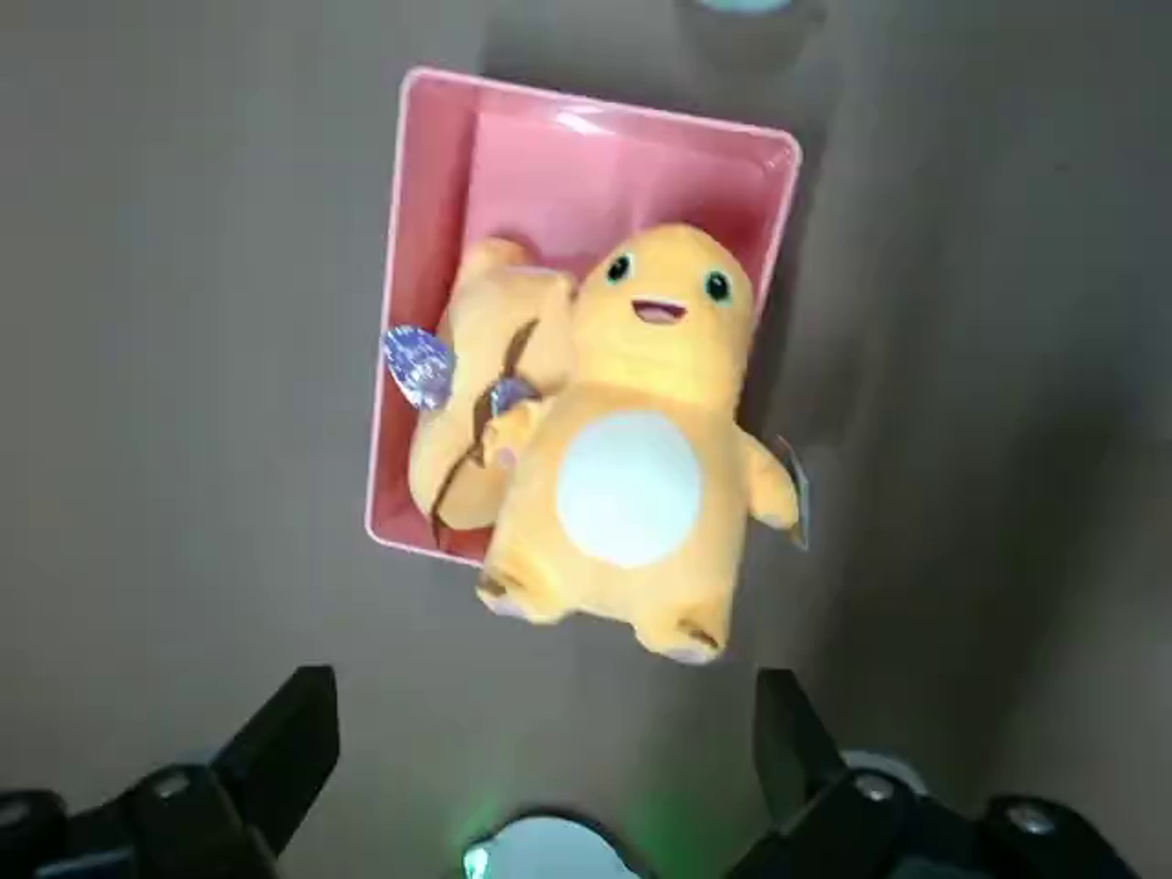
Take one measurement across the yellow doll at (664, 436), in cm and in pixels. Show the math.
Real size ≈ 22.0 cm
Edges: (557, 619), (751, 289)
Size in pixels = sqrt((751 - 557)^2 + (619 - 289)^2) = 383 px
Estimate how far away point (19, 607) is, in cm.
72.4
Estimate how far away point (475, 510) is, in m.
0.483
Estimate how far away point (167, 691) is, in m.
0.730
